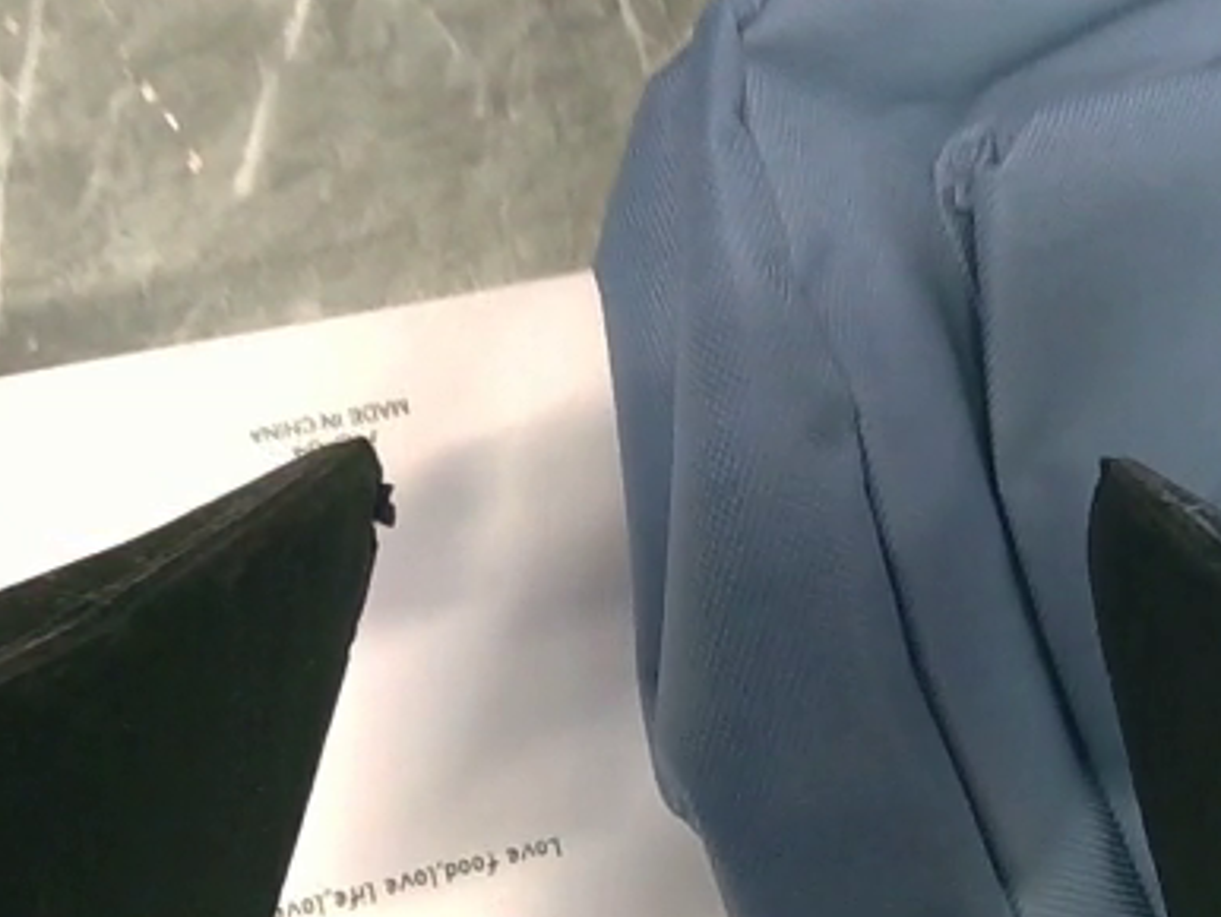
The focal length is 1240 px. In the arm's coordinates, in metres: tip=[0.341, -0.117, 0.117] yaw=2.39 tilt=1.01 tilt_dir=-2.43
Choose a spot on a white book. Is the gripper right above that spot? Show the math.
White book: pixel (153, 485)
Going straight down, the gripper lands at: (726, 480)
Gap right in the picture: about -0.084 m
Gap up in the picture: about -0.001 m
Picture right, in the arm's axes = (cos(yaw), sin(yaw)) = (cos(2.39), sin(2.39)) = (-0.731, 0.683)
Picture up, in the arm's axes = (-sin(yaw), cos(yaw)) = (-0.683, -0.731)
Move = gap right * picture right + gap up * picture up = -0.084 * (-0.731, 0.683) + (-0.001) * (-0.683, -0.731) = (0.062, -0.057) m
Target = tip + move = (0.341, -0.117) + (0.062, -0.057) = (0.403, -0.174) m
Distance to move = sqrt(0.062^2 + (-0.057)^2) = 0.084 m
Lined up (within 0.02 m)? 0.084 >= 0.02, so no
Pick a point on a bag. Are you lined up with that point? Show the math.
Bag: pixel (1194, 200)
Going straight down, the gripper lands at: (726, 480)
Gap right in the picture: about 0.074 m
Gap up in the picture: about 0.043 m
Picture right, in the arm's axes = (cos(yaw), sin(yaw)) = (cos(2.39), sin(2.39)) = (-0.731, 0.683)
Picture up, in the arm's axes = (-sin(yaw), cos(yaw)) = (-0.683, -0.731)
Move = gap right * picture right + gap up * picture up = 0.074 * (-0.731, 0.683) + 0.043 * (-0.683, -0.731) = (-0.083, 0.019) m
Target = tip + move = (0.341, -0.117) + (-0.083, 0.019) = (0.258, -0.098) m
Distance to move = sqrt((-0.083)^2 + 0.019^2) = 0.085 m
Lined up (within 0.02 m)? 0.085 >= 0.02, so no
